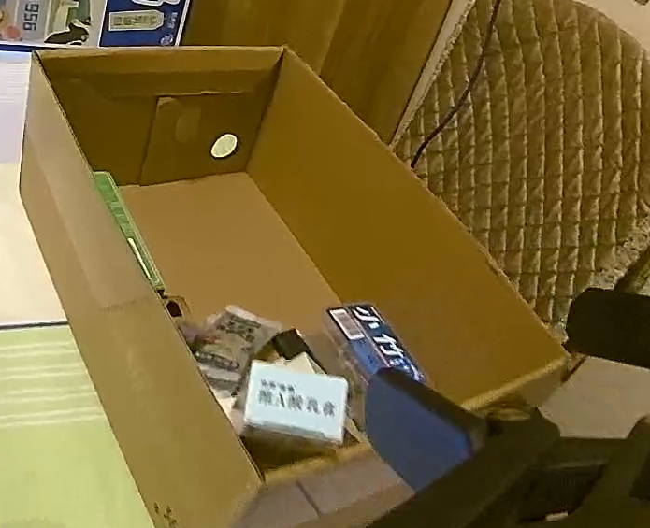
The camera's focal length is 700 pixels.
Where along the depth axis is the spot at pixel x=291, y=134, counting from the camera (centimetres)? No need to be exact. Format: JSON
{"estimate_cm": 56}
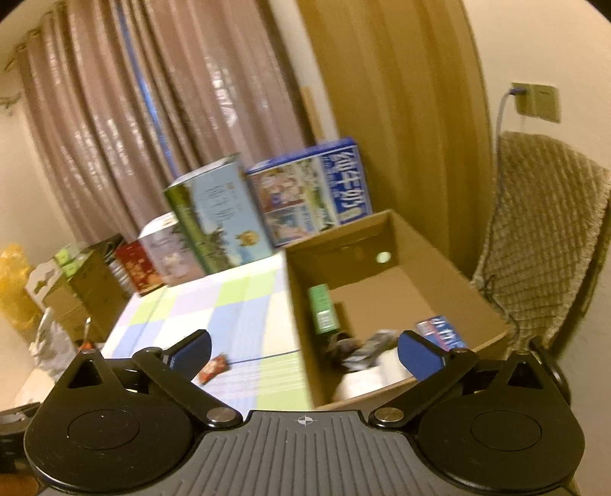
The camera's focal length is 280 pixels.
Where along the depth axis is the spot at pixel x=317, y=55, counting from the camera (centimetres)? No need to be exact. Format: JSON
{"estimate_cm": 59}
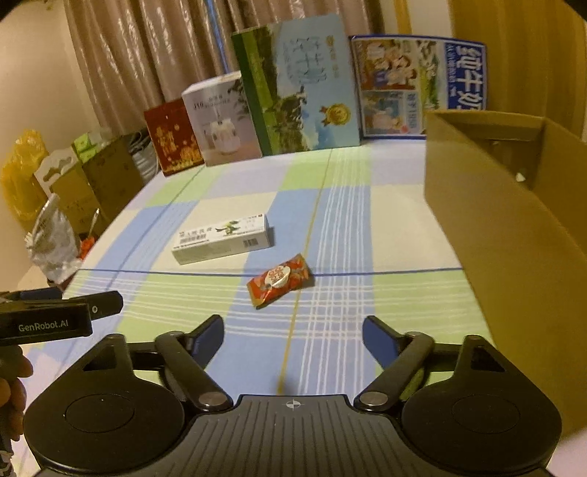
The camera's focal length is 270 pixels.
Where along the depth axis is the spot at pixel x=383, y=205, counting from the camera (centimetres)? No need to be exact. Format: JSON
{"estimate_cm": 35}
